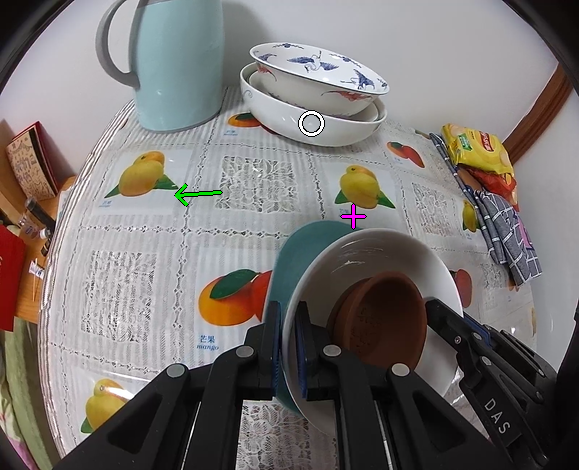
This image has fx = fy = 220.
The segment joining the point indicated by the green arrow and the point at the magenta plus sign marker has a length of eighteen centimetres.
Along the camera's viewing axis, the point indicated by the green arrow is nineteen centimetres out.
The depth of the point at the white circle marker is twenty centimetres.
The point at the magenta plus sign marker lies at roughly twenty-two centimetres from the camera.
